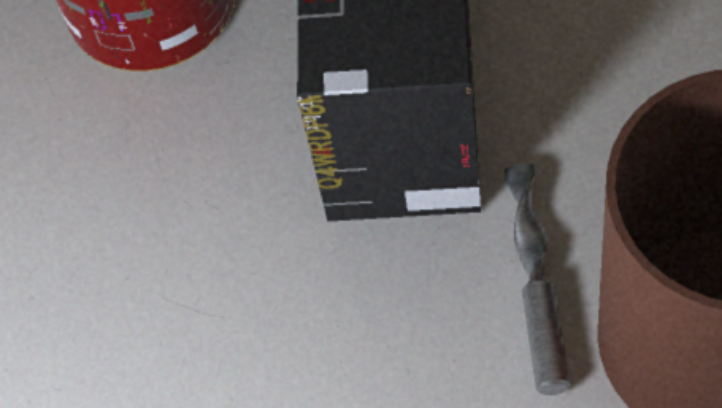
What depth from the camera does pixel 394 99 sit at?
23.04 inches

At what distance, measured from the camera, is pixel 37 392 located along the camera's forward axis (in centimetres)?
64.0

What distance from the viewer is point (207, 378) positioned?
63.5 cm

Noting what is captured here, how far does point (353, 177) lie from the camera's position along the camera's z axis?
63.2cm

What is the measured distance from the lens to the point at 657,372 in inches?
22.29

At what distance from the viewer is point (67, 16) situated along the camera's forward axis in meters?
0.691

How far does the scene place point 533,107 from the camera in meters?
0.680

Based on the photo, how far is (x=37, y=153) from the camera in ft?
2.274

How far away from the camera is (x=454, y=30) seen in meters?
0.589
